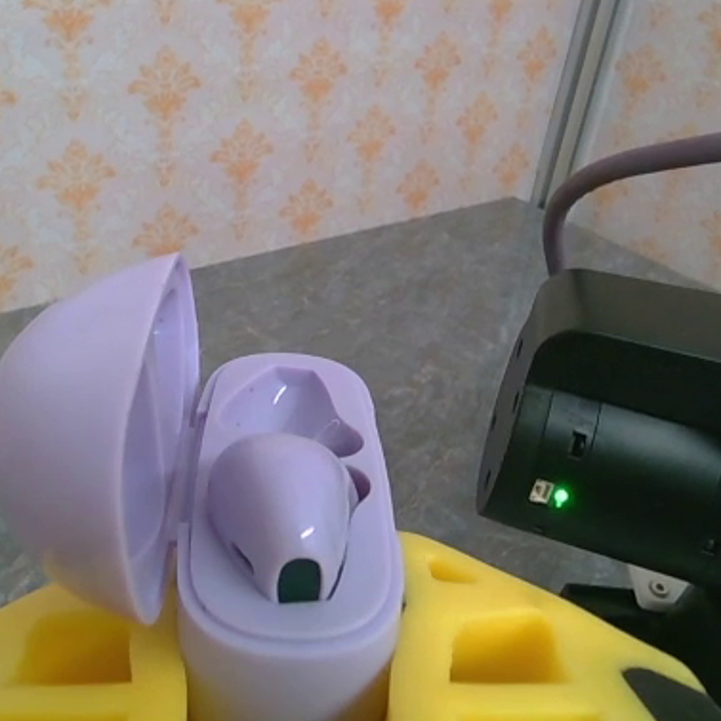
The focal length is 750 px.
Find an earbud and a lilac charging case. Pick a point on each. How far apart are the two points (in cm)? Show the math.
Earbud: at (279, 493), depth ≈ 6.2 cm
Lilac charging case: at (105, 437), depth ≈ 5.9 cm
Difference across the image ≈ 1.5 cm
Depth difference = 6.2 - 5.9 = 0.3 cm
Straight-line distance = √(difference across the image² + depth difference²) = √(1.5² + 0.3²) = 1.5 cm
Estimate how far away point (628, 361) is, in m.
0.170
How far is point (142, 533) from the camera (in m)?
0.063
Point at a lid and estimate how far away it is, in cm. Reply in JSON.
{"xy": [92, 390], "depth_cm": 6.2}
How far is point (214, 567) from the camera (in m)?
0.063
